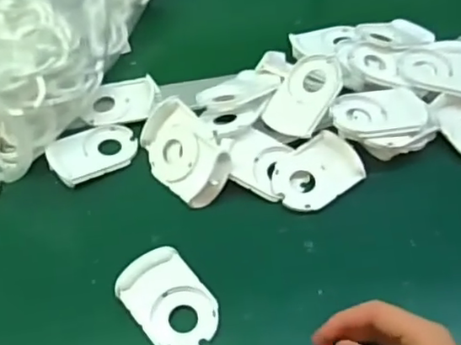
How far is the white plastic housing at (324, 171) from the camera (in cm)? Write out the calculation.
Edges: (281, 202), (356, 152)
Actual span ≈ 8.1 cm
Span in the image = √((356 - 281)² + (202 - 152)²) = 90 px
Focal length ≈ 600 px
Depth = focal length × actual span / span in the image = 600 × 8.1 / 90 = 54.0 cm
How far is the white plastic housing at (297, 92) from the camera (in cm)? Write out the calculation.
Edges: (332, 56), (280, 133)
Actual span ≈ 8.7 cm
Span in the image = √((332 - 280)² + (133 - 56)²) = 93 px
Depth = focal length × actual span / span in the image = 600 × 8.7 / 93 = 56.1 cm
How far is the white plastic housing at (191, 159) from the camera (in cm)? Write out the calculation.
Edges: (146, 120), (223, 187)
Actual span ≈ 9.4 cm
Span in the image = √((223 - 146)² + (187 - 120)²) = 102 px
Depth = focal length × actual span / span in the image = 600 × 9.4 / 102 = 55.3 cm
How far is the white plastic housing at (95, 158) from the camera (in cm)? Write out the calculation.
Edges: (49, 168), (133, 136)
Actual span ≈ 8.6 cm
Span in the image = √((133 - 49)² + (168 - 136)²) = 90 px
Depth = focal length × actual span / span in the image = 600 × 8.6 / 90 = 57.3 cm
